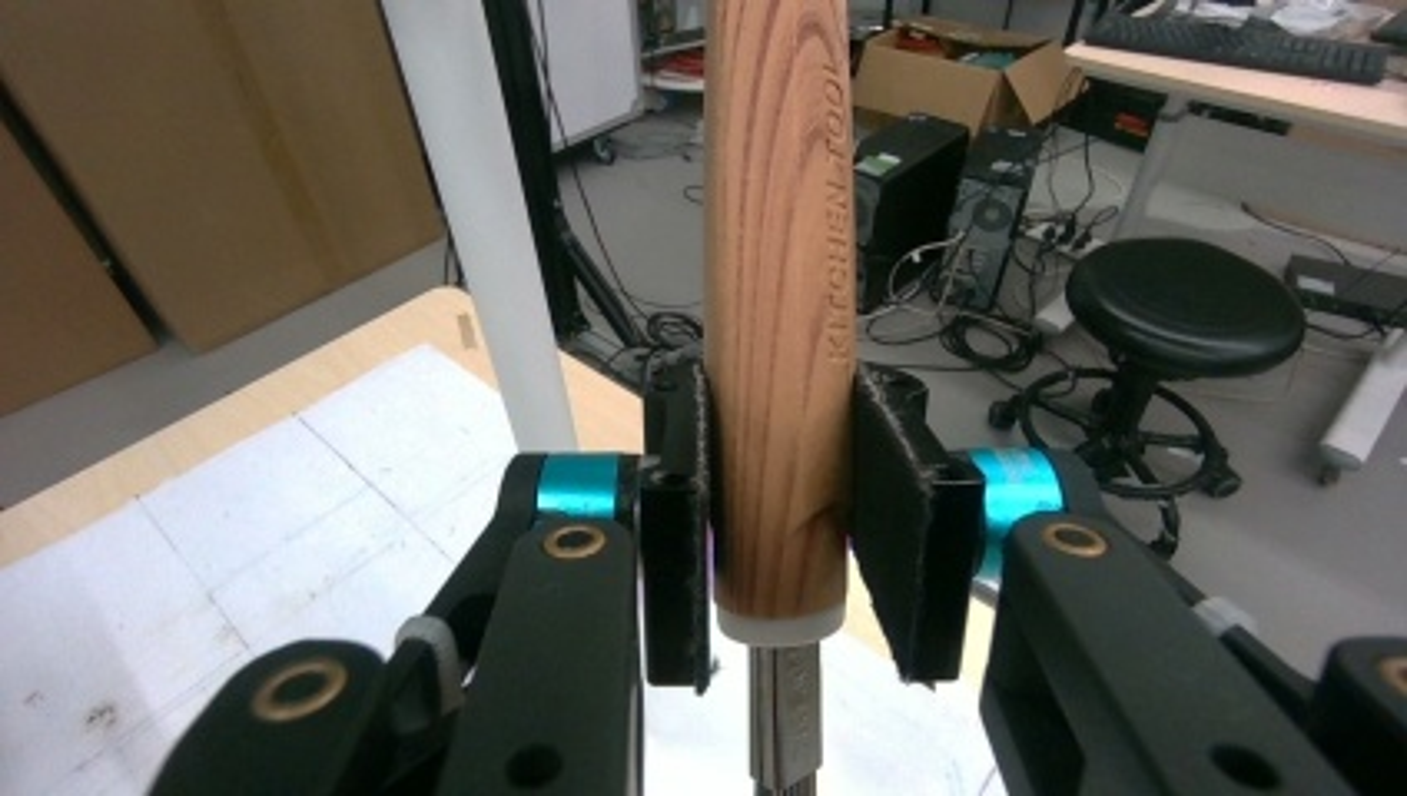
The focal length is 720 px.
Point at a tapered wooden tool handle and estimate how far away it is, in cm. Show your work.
Location: (778, 240)
Opposite edges: (708, 323), (851, 323)
Size in the image = 851 - 708 = 143 px
Physical size ≈ 1.9 cm
Distance = focal length × physical size / size in the image = 720 × 1.9 / 143 = 9.6 cm
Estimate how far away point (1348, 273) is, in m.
1.839
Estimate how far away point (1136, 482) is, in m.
1.279
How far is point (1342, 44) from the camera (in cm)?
129.5
